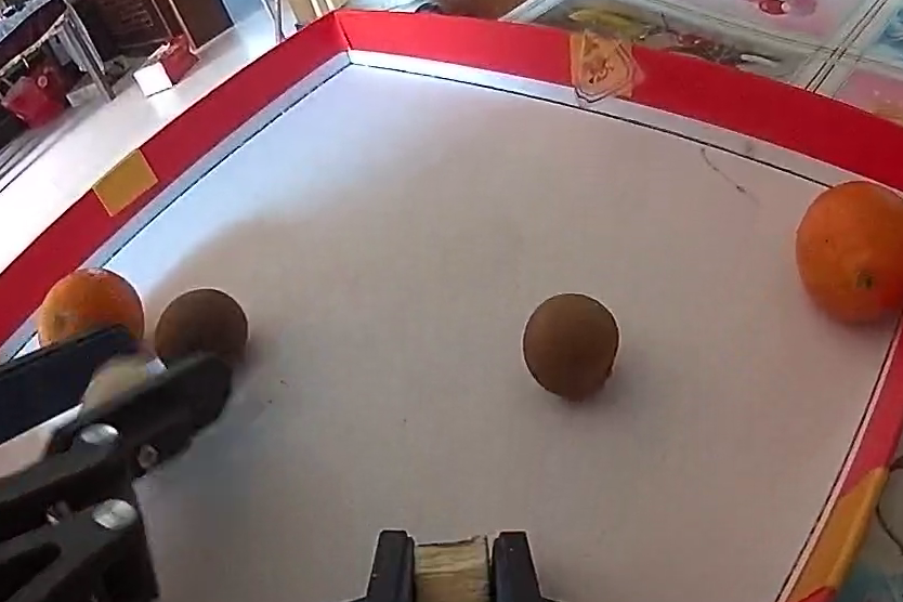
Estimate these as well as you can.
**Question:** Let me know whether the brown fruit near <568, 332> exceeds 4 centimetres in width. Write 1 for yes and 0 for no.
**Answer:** 0

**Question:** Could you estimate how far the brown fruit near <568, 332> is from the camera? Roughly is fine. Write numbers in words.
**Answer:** fourteen centimetres

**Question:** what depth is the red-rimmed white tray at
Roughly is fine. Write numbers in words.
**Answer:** twenty-two centimetres

